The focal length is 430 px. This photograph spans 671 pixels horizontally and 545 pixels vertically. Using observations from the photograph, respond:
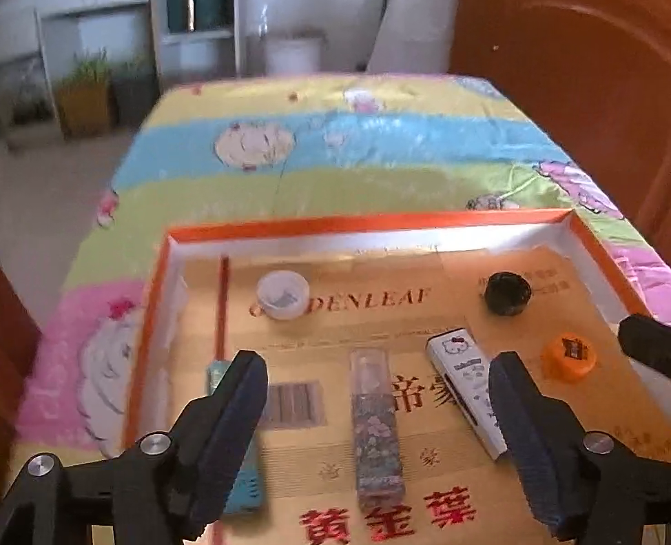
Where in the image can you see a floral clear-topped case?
(375, 429)

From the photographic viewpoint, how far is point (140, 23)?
1.451 m

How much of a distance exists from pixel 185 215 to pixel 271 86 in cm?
29.4

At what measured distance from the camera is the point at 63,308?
25.6 cm

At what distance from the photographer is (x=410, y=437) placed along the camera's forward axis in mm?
198

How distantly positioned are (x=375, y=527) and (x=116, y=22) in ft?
6.553

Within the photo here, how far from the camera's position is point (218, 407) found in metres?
0.091

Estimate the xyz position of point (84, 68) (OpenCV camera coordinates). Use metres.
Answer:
(-1.112, -0.843, 1.444)

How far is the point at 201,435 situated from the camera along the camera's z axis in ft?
0.271

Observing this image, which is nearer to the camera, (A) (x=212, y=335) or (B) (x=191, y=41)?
(A) (x=212, y=335)

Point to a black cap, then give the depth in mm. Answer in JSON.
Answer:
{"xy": [508, 293], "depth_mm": 256}

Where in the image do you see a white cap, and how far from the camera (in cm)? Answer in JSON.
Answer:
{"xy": [284, 295], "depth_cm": 25.3}

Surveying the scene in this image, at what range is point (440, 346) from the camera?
0.225m

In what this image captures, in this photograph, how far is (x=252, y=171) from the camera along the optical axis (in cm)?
37.9

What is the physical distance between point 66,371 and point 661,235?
0.770 meters

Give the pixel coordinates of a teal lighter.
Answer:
(242,472)

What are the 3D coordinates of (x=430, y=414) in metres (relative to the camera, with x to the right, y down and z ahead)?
(0.047, 0.074, 0.207)

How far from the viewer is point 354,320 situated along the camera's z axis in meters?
0.253

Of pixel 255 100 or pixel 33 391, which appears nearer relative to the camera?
pixel 33 391

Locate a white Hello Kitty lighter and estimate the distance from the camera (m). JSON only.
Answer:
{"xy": [468, 388], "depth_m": 0.203}

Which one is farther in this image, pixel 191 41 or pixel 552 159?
pixel 191 41

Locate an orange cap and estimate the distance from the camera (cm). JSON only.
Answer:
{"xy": [569, 358], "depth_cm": 21.6}

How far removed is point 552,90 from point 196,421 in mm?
833
